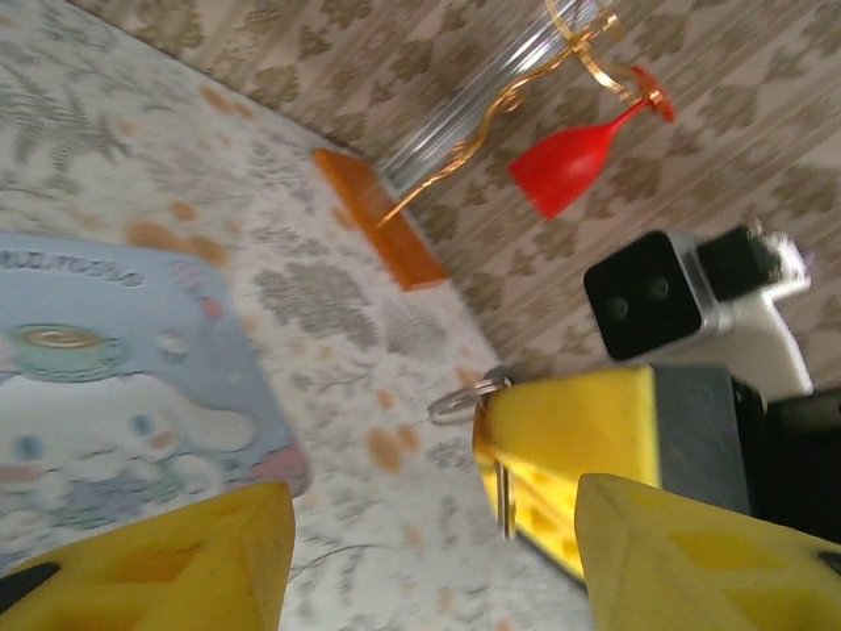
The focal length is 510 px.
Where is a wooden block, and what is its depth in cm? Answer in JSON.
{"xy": [348, 174], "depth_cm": 66.1}
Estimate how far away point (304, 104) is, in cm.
67.0
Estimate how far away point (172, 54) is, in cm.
52.6
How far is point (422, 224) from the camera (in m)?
0.87
